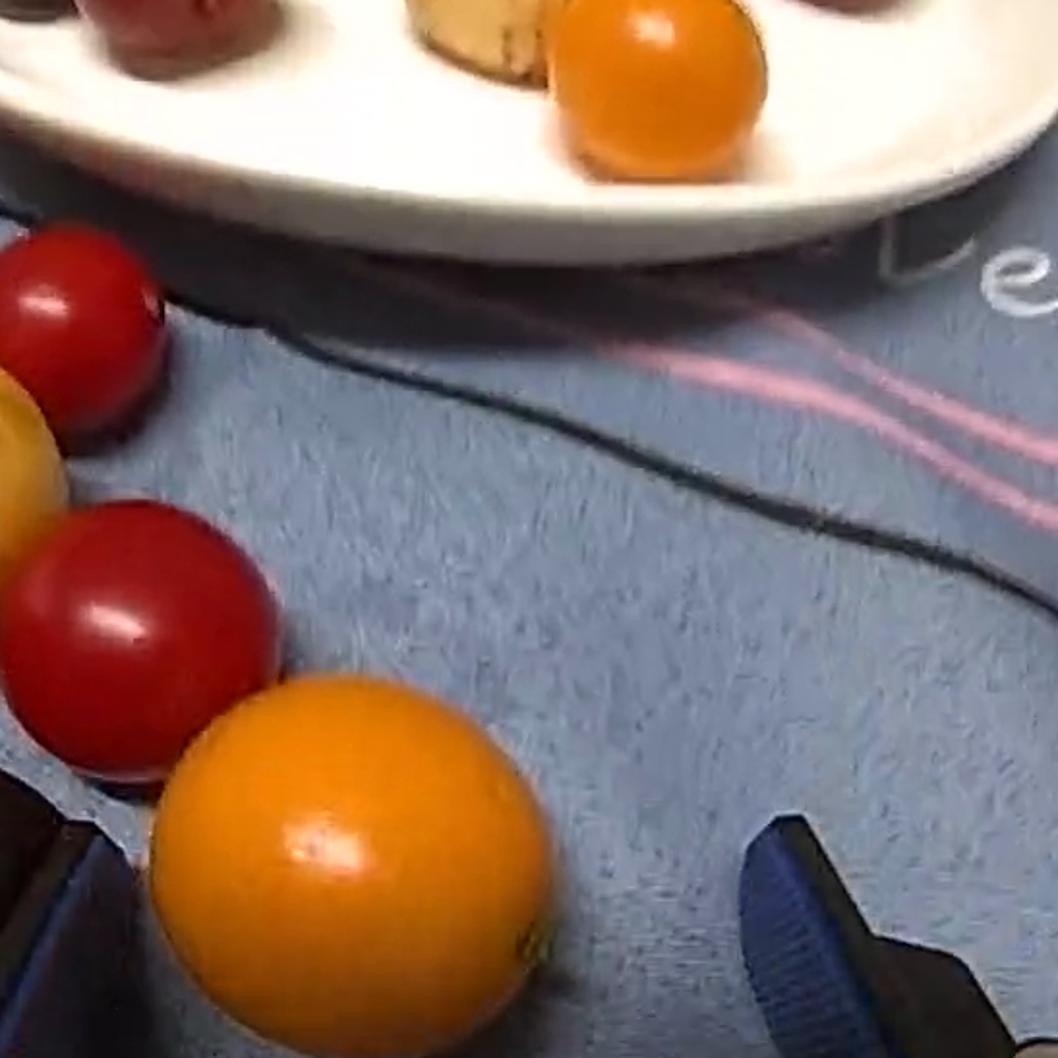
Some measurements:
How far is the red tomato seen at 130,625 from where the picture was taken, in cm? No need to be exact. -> Around 12 centimeters.
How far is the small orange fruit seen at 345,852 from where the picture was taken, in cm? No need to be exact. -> Around 10 centimeters.
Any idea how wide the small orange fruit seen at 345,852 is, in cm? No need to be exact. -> The small orange fruit seen at 345,852: about 4 centimeters.
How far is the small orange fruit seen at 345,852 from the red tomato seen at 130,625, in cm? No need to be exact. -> Somewhere around 4 centimeters.
